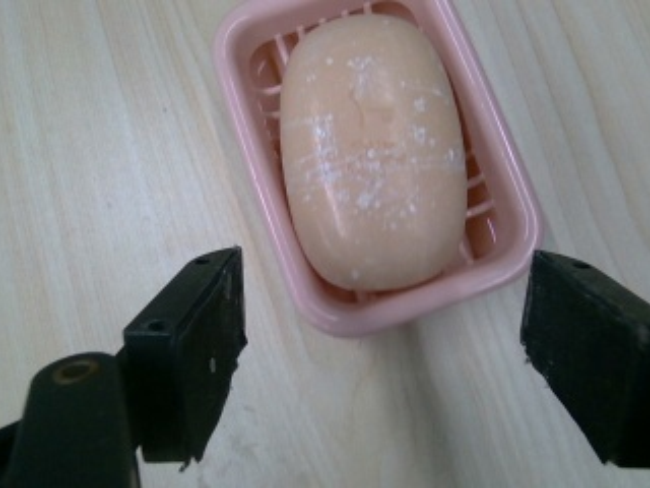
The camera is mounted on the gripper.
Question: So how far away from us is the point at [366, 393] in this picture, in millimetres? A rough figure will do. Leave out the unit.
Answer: 166

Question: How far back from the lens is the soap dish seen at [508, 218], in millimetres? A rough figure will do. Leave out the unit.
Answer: 143

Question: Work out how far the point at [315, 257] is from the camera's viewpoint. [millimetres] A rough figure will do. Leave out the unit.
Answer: 138

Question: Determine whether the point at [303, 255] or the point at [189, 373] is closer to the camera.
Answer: point at [189, 373]

